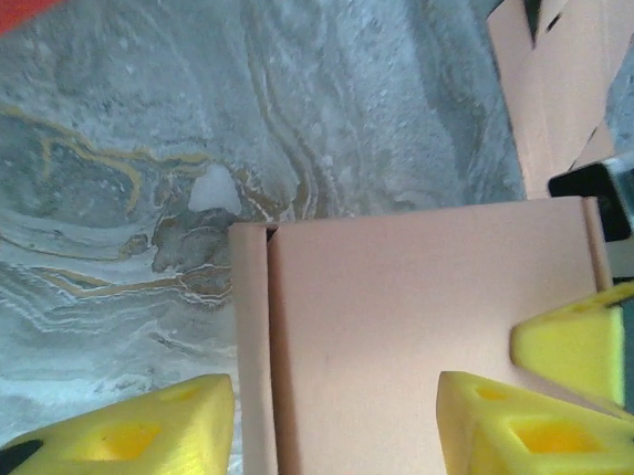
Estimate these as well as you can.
[INFO] farther item, the spot at 51,40 vs the spot at 538,356: The spot at 538,356
[INFO] camera-to-spot at 458,186 distance: 28.0 centimetres
[INFO] the spot at 603,91 observed depth: 40.7 centimetres
[INFO] 3D distance between the spot at 538,356 and the spot at 555,472: 11.9 centimetres
